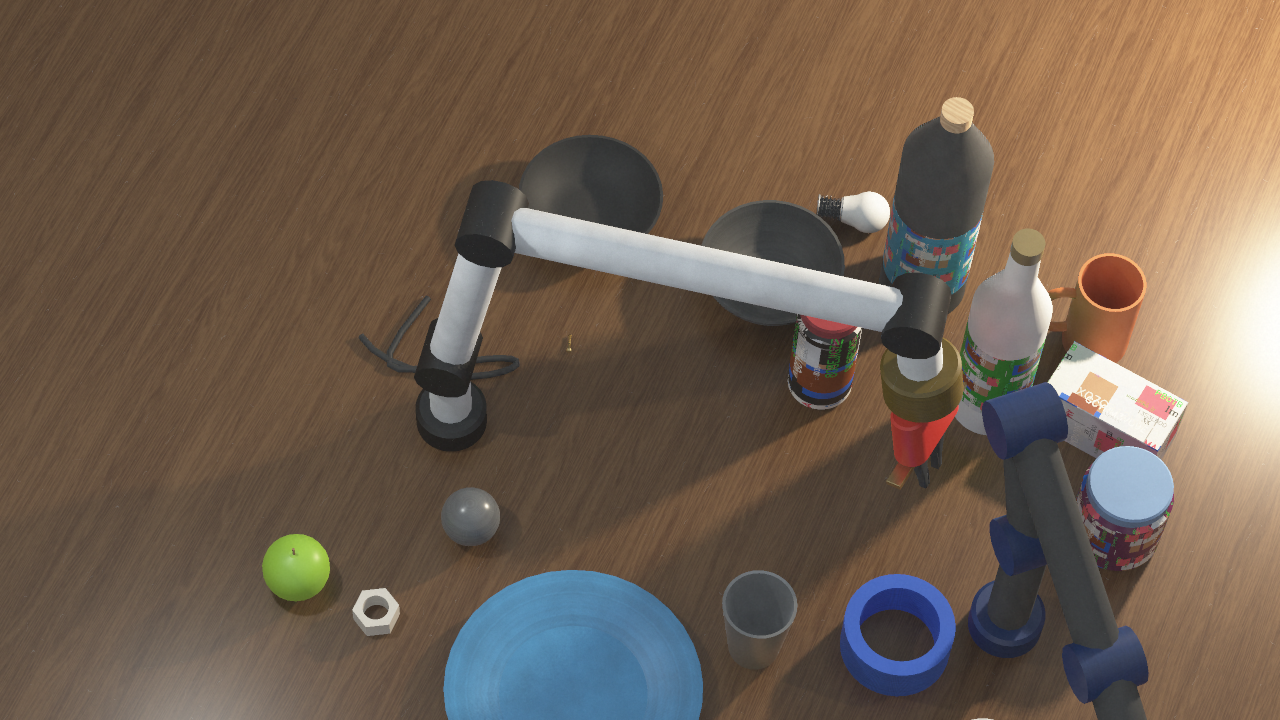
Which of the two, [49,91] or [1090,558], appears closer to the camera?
[1090,558]

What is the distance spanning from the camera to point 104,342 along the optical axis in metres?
3.13

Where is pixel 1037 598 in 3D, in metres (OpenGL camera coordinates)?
(0.378, -0.227, -2.978)

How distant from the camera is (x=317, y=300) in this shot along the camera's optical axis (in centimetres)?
315.8

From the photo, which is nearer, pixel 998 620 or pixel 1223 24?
pixel 998 620

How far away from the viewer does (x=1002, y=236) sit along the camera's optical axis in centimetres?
321.9

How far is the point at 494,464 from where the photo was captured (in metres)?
3.07

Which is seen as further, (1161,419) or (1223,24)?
(1223,24)

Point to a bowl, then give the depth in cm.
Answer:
[595,183], 323.2 cm

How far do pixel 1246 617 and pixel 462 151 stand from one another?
0.93 m

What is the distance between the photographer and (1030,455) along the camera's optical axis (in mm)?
2738

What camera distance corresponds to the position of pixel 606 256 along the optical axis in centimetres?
274.1

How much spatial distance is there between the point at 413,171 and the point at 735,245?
344 mm

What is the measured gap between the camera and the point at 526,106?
328.2 cm

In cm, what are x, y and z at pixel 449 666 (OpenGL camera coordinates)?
(-17.9, -28.8, -294.2)

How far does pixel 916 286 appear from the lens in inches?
108.46

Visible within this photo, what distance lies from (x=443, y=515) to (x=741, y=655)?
316mm

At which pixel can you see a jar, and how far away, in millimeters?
(822, 361), 3023 millimeters

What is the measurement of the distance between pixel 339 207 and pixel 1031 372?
732 mm
